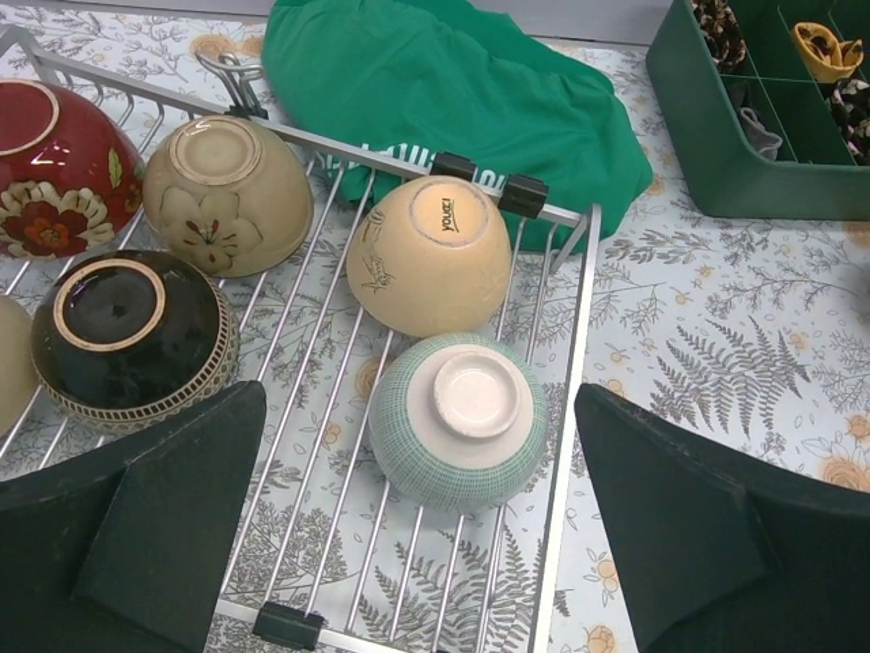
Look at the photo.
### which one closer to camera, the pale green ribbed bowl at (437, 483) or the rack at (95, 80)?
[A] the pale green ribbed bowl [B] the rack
[A] the pale green ribbed bowl

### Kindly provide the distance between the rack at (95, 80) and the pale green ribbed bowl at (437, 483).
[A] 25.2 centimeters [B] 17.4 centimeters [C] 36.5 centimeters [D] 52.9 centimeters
[C] 36.5 centimeters

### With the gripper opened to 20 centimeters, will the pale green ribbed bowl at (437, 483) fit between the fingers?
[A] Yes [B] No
[A] Yes

